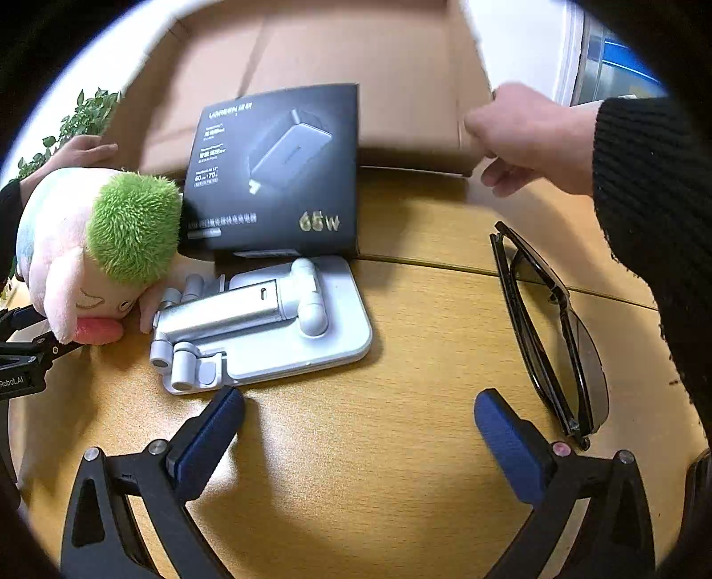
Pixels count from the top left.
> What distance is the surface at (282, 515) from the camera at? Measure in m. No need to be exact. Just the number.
0.08
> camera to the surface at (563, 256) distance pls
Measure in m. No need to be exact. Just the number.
0.17
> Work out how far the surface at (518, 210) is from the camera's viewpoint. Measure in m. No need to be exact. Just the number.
0.20
